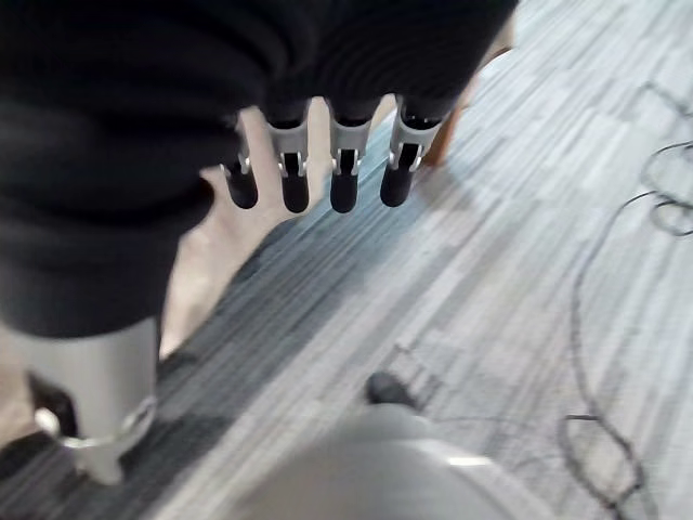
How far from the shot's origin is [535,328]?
0.65m

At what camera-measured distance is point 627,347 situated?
2.061 feet

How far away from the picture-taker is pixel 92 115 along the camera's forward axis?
68mm

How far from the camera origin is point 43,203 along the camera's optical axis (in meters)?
0.08

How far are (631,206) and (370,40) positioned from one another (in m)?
0.99

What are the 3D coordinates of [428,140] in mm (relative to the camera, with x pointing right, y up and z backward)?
(35, 54, -128)

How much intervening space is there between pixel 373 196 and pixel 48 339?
2.430ft

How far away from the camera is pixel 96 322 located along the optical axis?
124 mm

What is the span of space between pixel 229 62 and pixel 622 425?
77.6cm

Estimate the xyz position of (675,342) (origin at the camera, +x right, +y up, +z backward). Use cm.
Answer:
(64.5, -11.5, -63.0)

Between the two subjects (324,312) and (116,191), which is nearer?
(116,191)

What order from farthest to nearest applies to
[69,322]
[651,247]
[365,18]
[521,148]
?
[521,148], [651,247], [69,322], [365,18]

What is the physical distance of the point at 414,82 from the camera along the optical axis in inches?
3.21

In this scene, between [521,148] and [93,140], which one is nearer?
[93,140]

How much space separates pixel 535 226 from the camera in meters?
0.76

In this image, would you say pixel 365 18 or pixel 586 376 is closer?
pixel 365 18

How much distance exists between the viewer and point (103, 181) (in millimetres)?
79

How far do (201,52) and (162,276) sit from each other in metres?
0.08

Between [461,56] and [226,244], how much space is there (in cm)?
35.6

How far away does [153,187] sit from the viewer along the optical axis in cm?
8.7

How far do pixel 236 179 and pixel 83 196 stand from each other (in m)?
0.10

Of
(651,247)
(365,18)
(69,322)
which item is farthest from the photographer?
(651,247)

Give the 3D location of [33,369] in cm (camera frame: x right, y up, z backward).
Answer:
(-13.3, -3.8, -14.7)
